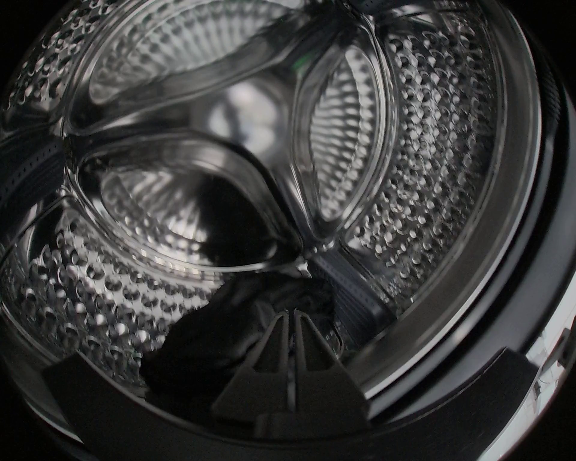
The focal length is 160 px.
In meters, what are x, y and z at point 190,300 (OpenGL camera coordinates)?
(-0.139, -0.100, -0.187)

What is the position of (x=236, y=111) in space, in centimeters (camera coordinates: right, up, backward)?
(-5.2, 12.0, -12.9)

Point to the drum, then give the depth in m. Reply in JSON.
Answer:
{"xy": [420, 149], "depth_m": 0.175}

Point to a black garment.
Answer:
[222, 336]

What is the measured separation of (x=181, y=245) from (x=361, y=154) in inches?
12.95

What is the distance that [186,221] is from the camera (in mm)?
189

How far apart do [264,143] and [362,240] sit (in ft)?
0.727

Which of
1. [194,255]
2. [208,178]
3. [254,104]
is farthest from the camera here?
[194,255]

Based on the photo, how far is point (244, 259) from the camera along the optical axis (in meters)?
0.262

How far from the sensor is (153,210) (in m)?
0.162

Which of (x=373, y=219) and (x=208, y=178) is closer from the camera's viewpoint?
(x=208, y=178)

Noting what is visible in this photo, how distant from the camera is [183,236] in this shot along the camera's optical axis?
19.6cm

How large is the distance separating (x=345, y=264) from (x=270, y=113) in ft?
0.741

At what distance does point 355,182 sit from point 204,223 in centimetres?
26.1

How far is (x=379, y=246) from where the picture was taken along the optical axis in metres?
0.232

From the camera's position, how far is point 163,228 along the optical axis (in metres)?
0.176

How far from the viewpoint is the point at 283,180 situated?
191 mm

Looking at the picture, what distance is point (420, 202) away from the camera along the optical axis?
7.26 inches

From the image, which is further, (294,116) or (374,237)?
(374,237)
